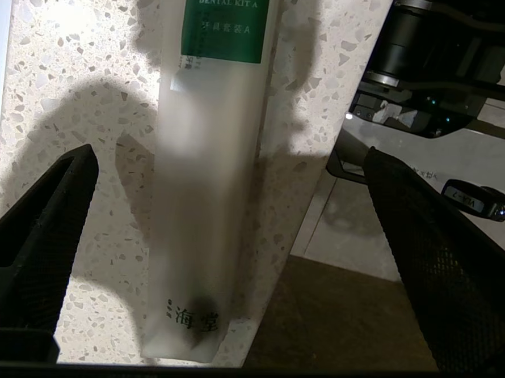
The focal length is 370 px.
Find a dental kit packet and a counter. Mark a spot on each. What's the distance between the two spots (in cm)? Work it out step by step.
Dental kit packet: at (206, 197), depth ~ 13.8 cm
Counter: at (76, 54), depth ~ 13.3 cm
Difference in the image plane ~ 7.0 cm
Depth difference = 13.8 - 13.3 = 0.5 cm
Straight-line distance = sqrt(difference in the image plane**2 + depth difference**2) = sqrt(7.0**2 + 0.5**2) = 7.0 cm
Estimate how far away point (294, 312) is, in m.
0.909
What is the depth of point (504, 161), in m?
0.777
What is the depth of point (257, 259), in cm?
15.9
